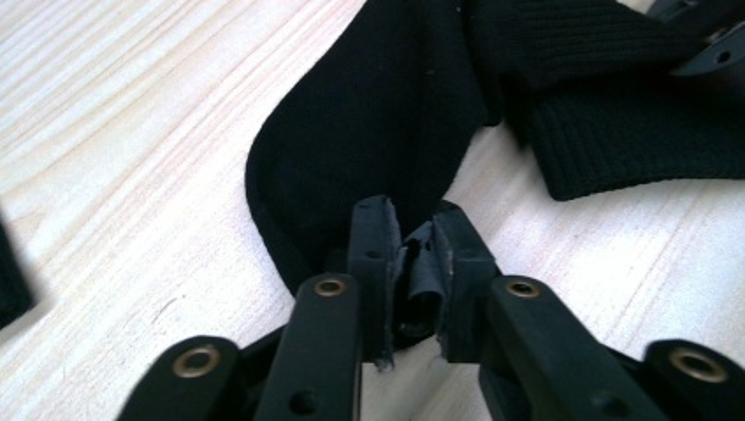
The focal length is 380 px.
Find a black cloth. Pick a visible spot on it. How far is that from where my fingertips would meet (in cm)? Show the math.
Where the fingertips would meet: pixel (405, 235), depth ≈ 11.4 cm
Black cloth: pixel (436, 67), depth ≈ 10.8 cm
Forward = object depth − fingertip depth = 10.8 − 11.4 = -0.6 cm
Right of the fingertips ≈ 0.9 cm
Down from the fingertips ≈ -4.8 cm
Distance = √(forward² + right² + down²) = √((-0.6)² + 0.9² + (-4.8)²) = 4.9 cm
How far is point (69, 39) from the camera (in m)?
0.16
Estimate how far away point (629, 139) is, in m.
0.11
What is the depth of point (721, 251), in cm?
10.8
